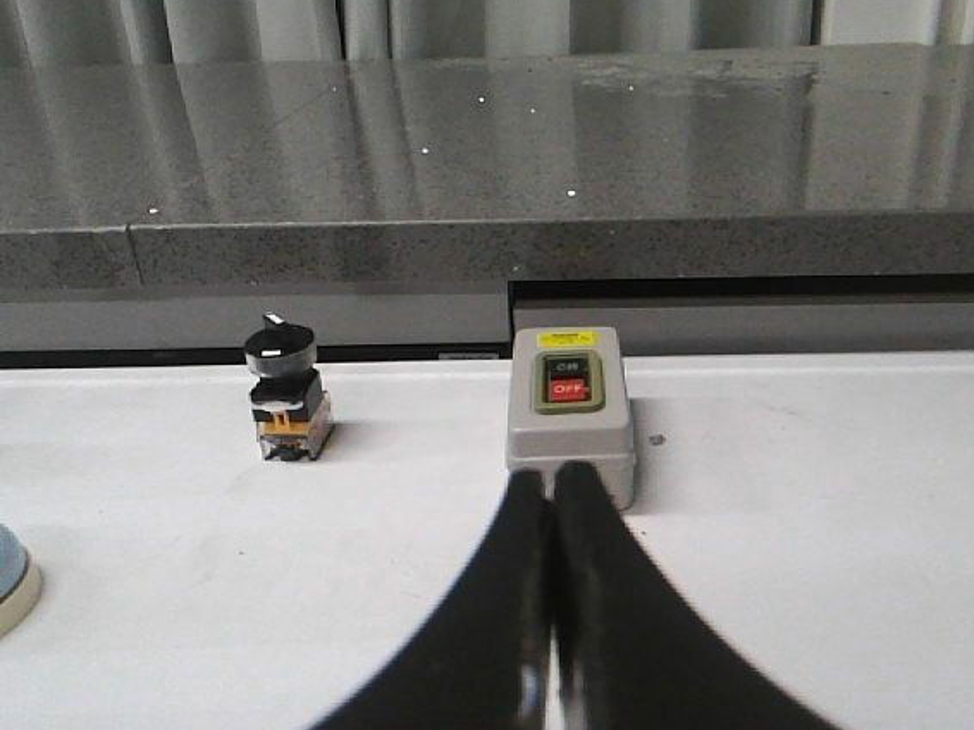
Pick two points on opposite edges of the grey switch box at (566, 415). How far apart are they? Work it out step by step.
Physical size ≈ 5.6 cm
Edge pixels: (510, 412), (630, 419)
Apparent size = √((630 - 510)² + (419 - 412)²) = 120 px
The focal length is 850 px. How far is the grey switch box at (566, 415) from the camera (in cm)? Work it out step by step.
Depth = focal length × physical size / apparent size = 850 × 5.6 / 120 = 39.7 cm
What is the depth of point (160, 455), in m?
0.46
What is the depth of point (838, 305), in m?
0.52
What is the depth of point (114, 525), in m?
0.41
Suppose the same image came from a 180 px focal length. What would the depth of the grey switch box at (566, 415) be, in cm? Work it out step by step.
Depth = focal length × physical size / apparent size = 180 × 5.6 / 120 = 8.4 cm
